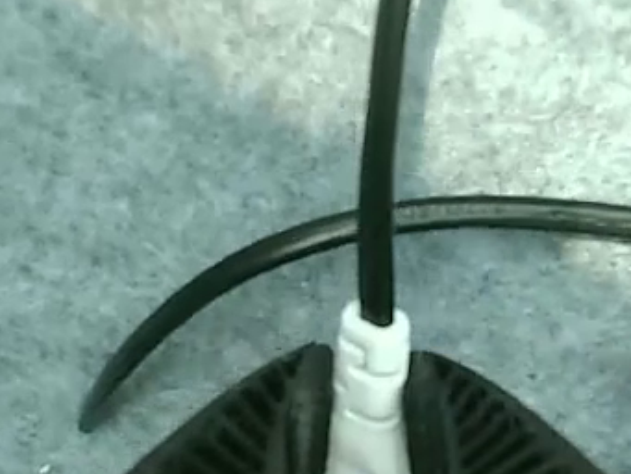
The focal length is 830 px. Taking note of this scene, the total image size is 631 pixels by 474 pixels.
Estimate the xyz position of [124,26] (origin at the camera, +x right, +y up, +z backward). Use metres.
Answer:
(-0.029, 0.032, -0.131)

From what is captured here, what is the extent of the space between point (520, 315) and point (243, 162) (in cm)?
5.5

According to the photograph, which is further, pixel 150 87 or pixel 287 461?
pixel 150 87

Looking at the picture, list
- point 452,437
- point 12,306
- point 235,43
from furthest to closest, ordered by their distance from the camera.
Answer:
point 12,306
point 235,43
point 452,437

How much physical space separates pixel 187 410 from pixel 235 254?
0.04m

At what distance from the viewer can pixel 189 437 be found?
0.343 feet

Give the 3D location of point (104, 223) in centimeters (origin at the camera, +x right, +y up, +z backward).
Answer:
(-3.5, 0.2, -14.6)

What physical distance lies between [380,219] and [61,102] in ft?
0.19

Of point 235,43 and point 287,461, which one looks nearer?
point 287,461

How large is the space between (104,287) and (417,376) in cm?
6.1

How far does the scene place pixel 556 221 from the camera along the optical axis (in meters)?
0.13

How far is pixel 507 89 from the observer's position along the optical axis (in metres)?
0.13

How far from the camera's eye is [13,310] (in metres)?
0.16

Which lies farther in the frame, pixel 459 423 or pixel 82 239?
pixel 82 239

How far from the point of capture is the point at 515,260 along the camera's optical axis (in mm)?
141

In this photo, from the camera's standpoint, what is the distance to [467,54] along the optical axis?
0.413 ft

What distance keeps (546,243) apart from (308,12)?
5.5 cm

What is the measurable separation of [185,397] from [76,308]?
2.6cm

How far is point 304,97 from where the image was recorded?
132mm

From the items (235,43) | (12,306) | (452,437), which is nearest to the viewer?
(452,437)

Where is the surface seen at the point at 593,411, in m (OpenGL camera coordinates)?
(0.052, -0.033, -0.153)

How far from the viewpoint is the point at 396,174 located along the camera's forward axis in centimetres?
13.6

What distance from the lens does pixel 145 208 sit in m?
0.14
